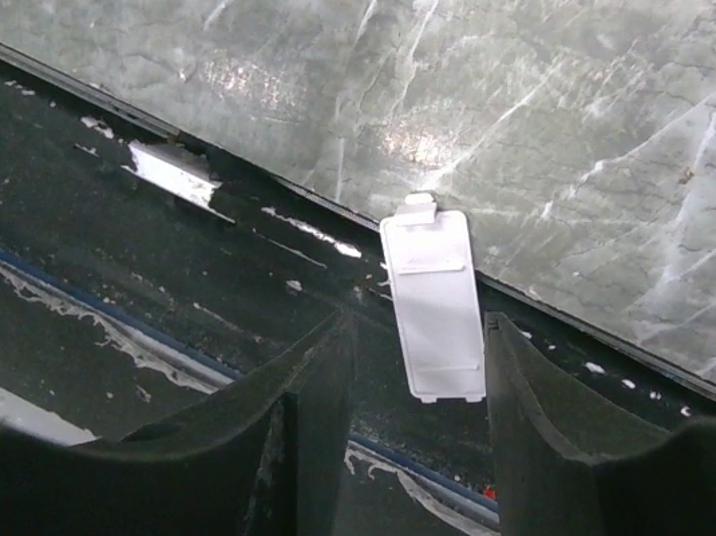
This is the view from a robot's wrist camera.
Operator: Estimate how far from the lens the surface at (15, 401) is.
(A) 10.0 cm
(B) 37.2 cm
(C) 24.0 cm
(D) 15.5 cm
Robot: C
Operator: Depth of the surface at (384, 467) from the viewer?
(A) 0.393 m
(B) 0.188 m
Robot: B
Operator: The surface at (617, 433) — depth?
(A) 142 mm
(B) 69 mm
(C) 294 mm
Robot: B
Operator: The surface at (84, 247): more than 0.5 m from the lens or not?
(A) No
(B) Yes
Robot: A
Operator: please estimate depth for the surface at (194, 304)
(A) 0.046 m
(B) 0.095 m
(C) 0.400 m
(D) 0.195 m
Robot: D
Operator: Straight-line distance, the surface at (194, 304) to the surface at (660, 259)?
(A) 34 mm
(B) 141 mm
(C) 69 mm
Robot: B
